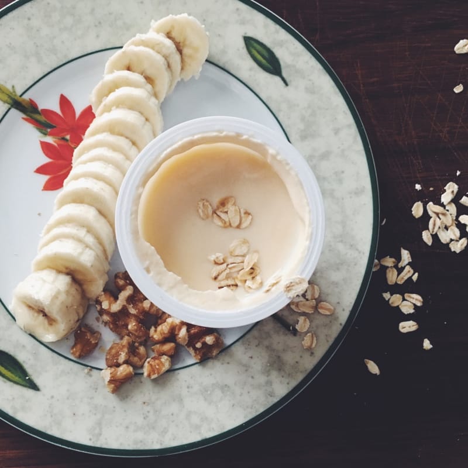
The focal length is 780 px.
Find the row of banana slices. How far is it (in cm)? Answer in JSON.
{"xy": [105, 175], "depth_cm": 34.4}
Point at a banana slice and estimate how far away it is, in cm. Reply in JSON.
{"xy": [48, 305], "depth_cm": 33.6}
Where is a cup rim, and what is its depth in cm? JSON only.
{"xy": [133, 193], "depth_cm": 32.9}
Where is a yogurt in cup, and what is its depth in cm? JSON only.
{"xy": [219, 222], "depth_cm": 34.3}
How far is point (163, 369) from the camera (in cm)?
35.7
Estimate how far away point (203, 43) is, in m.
0.358
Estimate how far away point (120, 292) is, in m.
0.361
